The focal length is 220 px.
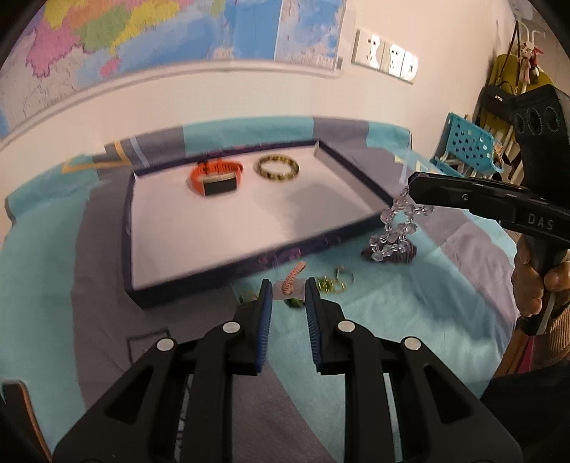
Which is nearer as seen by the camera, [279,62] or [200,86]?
[200,86]

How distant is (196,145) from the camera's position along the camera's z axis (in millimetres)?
329

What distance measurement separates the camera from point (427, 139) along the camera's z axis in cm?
66.0

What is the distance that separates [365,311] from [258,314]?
0.413ft

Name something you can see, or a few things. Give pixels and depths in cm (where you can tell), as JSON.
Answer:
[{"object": "dark blue tray", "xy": [214, 274], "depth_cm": 15.9}, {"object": "amber bangle", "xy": [278, 167]}, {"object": "orange smartwatch", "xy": [217, 178], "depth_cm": 24.1}, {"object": "dark purple beaded bracelet", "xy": [395, 254]}, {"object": "small pink braided ring", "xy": [290, 279]}, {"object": "blue plastic basket", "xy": [467, 146], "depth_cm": 60.0}]

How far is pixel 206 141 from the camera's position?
1.095 ft

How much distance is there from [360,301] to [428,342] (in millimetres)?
84

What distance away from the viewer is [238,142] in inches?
14.27

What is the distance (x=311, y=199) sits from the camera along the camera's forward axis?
275mm

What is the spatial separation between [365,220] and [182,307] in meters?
0.192

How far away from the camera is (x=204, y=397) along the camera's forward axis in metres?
0.044

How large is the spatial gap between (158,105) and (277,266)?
315mm

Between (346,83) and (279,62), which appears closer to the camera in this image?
(279,62)

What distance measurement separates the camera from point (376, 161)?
39.5 centimetres

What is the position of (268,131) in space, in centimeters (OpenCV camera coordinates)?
(-3.5, -18.2, 37.7)

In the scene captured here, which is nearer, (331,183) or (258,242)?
(258,242)

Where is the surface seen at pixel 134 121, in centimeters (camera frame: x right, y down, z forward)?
(-25.0, -17.6, 26.1)

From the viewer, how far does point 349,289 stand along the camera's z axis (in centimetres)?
19.1
